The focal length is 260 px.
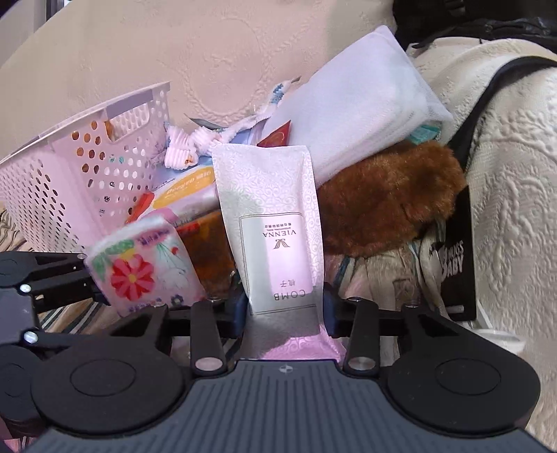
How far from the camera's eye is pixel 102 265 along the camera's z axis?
11.2 centimetres

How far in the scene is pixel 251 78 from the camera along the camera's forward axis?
361 millimetres

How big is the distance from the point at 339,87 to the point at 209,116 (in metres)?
0.28

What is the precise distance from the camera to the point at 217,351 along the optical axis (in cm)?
6.2

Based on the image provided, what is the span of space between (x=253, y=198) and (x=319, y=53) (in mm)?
328

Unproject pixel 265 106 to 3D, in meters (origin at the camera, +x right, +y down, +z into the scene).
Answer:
(-0.015, -0.143, 0.277)

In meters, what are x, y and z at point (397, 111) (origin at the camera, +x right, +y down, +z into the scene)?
(0.075, -0.073, 0.138)

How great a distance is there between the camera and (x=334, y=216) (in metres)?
0.18

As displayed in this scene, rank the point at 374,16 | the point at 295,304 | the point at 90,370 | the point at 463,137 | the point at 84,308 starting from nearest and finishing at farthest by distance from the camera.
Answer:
the point at 90,370
the point at 295,304
the point at 463,137
the point at 84,308
the point at 374,16

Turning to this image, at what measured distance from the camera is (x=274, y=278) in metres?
0.12

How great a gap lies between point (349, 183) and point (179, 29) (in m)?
0.43

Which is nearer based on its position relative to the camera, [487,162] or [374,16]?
[487,162]

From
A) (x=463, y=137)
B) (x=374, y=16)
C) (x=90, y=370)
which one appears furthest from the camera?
(x=374, y=16)

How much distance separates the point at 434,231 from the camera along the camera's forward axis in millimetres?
187

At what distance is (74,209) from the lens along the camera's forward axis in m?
0.17

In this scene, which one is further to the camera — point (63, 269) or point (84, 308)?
point (84, 308)

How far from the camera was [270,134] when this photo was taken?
0.23 metres

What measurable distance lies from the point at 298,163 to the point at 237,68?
0.31m

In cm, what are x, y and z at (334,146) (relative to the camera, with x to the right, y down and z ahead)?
(3.9, -5.7, 17.0)

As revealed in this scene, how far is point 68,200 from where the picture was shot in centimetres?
16.5

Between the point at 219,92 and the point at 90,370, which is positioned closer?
the point at 90,370

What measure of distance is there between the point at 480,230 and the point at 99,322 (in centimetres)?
30.1

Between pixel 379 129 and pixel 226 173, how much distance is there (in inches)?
3.90
